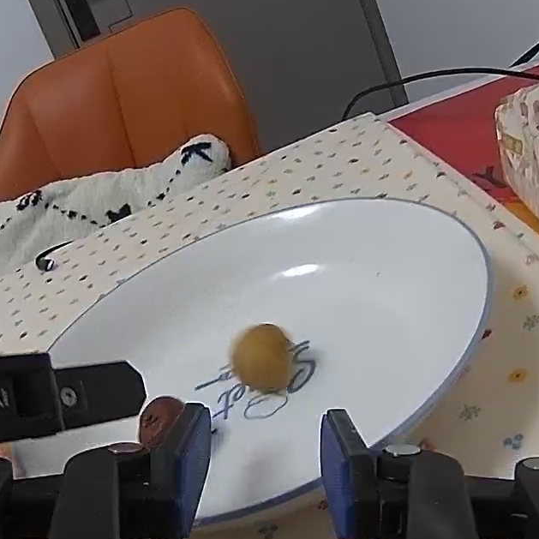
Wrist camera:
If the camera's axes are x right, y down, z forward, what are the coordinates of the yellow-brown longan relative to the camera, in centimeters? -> (-0.1, 3.4, 25.5)
